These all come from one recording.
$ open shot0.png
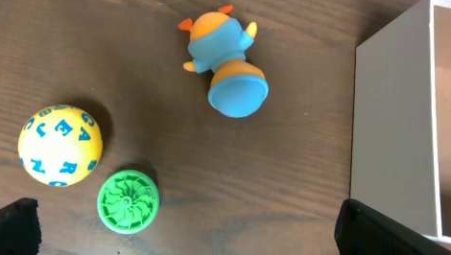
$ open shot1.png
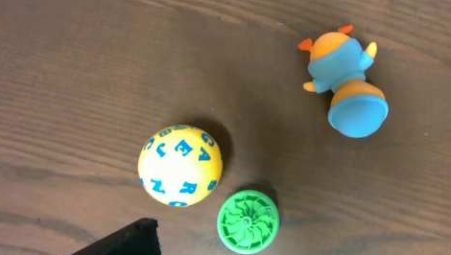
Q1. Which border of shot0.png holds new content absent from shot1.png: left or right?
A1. right

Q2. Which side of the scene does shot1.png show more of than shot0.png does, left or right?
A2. left

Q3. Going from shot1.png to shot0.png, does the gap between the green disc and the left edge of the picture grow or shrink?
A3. shrink

